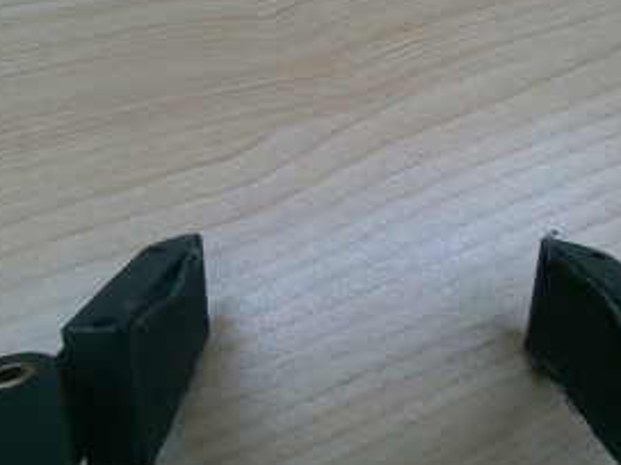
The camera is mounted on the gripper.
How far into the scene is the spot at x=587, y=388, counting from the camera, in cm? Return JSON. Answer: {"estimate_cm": 7.7}
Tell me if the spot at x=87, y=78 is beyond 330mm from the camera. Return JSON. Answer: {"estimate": false}
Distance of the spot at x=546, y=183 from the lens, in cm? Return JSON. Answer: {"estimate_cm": 13.4}
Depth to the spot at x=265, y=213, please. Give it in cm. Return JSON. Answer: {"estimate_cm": 12.8}
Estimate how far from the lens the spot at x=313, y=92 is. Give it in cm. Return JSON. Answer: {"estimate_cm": 14.7}
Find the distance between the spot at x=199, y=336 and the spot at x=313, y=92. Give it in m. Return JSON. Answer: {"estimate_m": 0.085}
